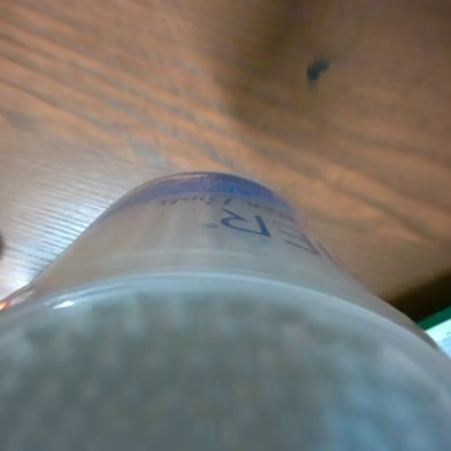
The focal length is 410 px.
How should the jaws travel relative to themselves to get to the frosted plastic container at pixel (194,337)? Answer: Right: 0.1 centimetres / up: 4.0 centimetres / back: 3.5 centimetres
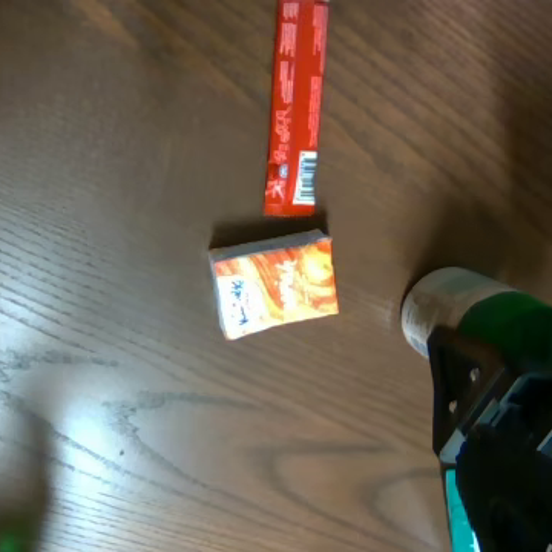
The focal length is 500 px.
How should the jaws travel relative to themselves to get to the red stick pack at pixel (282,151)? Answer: Right: 4.1 centimetres / up: 0.8 centimetres / forward: 23.0 centimetres
